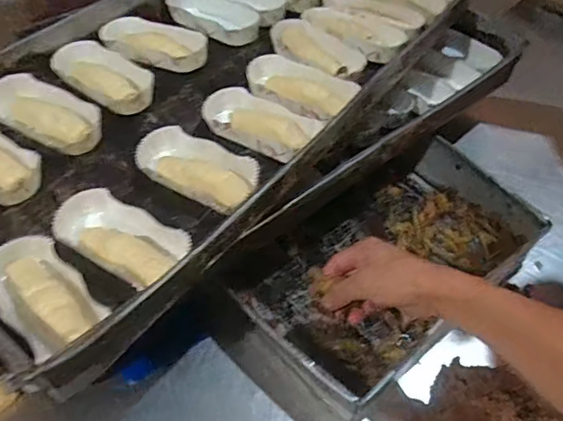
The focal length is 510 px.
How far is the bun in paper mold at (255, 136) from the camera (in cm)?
58.1
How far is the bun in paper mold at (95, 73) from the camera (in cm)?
63.5
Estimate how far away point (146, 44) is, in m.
0.652
